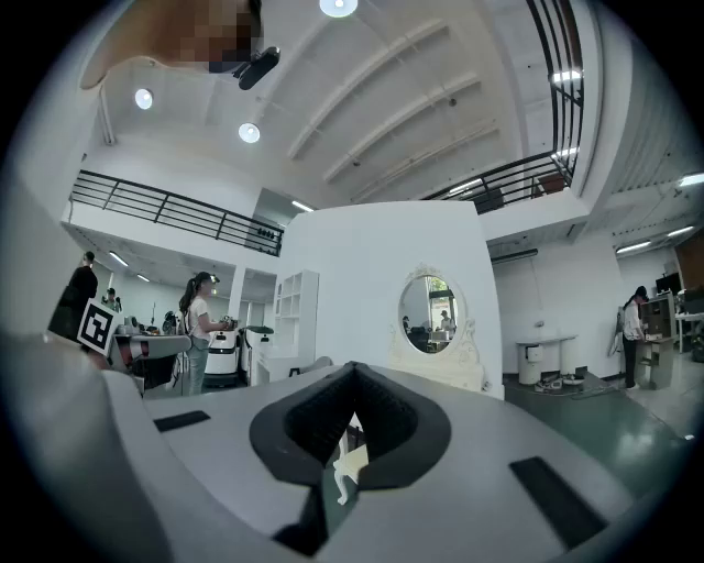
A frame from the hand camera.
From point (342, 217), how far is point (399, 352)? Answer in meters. about 1.81 meters
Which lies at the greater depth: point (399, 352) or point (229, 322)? point (229, 322)
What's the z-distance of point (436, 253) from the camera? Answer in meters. about 1.16 meters
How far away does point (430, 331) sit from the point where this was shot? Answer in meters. about 1.10 meters
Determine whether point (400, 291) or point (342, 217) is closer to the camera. point (400, 291)
